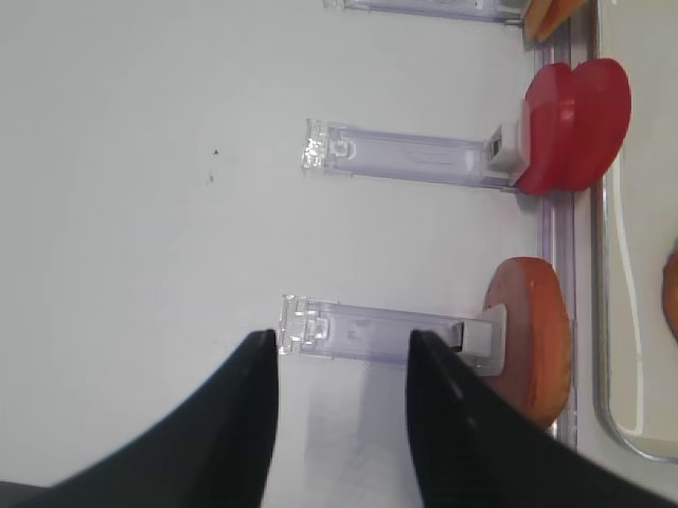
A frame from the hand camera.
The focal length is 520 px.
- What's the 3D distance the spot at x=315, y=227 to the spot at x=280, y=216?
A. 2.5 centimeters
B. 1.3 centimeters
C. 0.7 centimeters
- A
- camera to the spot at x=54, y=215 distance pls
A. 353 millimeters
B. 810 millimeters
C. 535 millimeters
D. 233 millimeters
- A
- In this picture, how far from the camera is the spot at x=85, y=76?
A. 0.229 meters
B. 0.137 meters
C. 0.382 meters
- C
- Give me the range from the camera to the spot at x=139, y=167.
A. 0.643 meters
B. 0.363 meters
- B
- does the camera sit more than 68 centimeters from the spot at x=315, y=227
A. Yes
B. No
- B
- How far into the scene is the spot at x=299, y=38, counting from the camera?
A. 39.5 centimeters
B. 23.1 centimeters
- A
